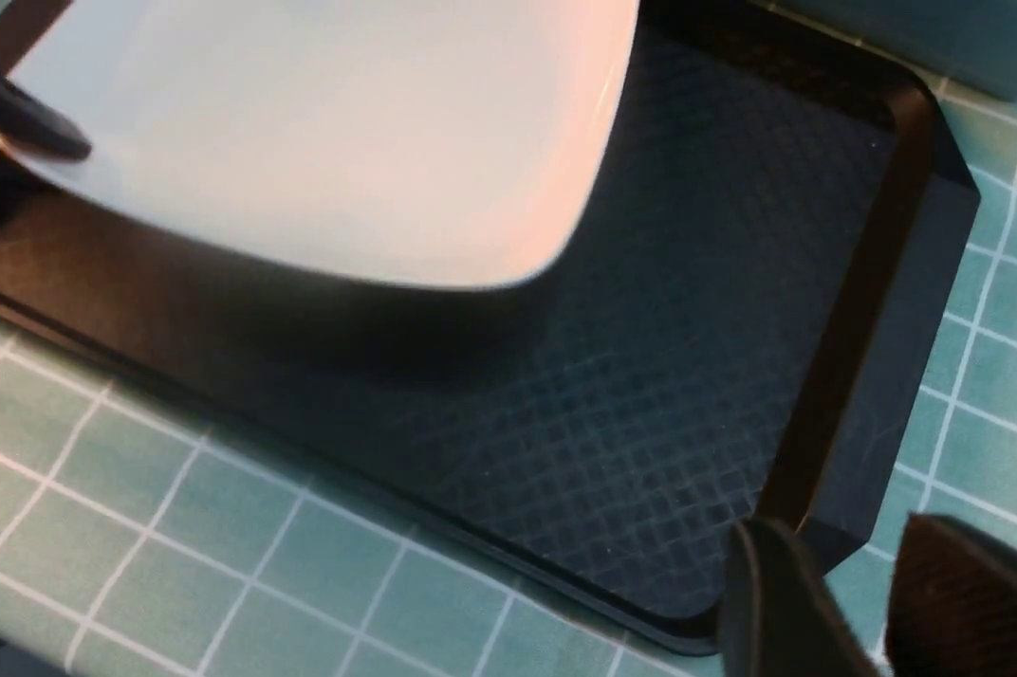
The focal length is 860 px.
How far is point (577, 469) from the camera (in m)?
0.366
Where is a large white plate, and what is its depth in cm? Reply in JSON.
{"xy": [359, 138], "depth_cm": 40.1}
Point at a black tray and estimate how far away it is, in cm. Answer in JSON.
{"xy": [700, 406], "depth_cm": 37.7}
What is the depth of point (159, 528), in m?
0.349
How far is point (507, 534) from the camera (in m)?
0.356
